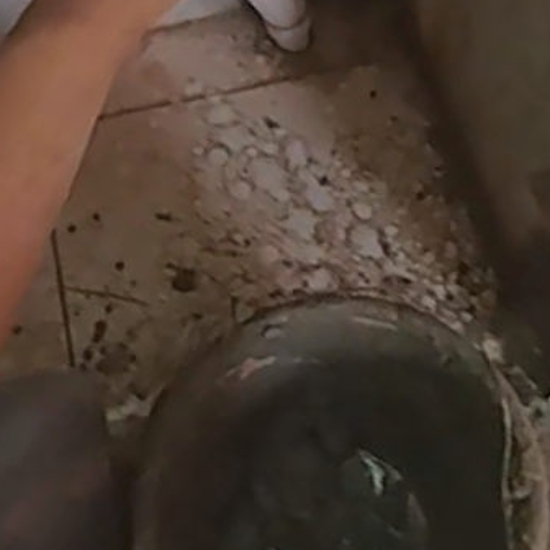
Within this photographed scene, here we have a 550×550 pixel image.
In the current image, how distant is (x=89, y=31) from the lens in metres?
0.35

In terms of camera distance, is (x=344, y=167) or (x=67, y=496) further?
(x=344, y=167)

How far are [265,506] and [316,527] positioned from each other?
1.85 inches

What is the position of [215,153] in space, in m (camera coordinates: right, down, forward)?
(-0.063, -0.128, 1.021)

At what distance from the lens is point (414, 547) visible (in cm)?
85.5

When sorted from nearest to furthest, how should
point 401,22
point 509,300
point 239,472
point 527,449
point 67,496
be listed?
point 67,496, point 527,449, point 239,472, point 509,300, point 401,22

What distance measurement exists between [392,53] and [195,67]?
0.22 meters

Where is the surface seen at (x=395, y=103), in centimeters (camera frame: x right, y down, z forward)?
(12.8, -18.4, 105.0)

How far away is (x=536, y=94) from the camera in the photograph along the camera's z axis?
0.82 m

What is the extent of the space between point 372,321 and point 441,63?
1.315ft

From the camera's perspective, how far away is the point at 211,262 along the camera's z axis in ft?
3.18

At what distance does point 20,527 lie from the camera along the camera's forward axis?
1.969 feet

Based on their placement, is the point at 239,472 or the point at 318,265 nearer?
the point at 239,472

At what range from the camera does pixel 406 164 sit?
101.4 centimetres

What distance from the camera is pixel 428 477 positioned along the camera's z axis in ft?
2.84

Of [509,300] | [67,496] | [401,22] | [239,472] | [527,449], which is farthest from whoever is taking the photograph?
[401,22]

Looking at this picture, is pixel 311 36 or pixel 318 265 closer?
pixel 318 265

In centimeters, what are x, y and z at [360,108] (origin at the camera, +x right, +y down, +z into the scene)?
(9.1, -17.8, 104.4)

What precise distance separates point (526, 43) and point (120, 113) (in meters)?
0.44

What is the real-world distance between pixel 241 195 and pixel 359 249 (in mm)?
133

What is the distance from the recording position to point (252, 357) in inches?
28.85

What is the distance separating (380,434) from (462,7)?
409mm

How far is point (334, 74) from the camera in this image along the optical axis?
1067 mm
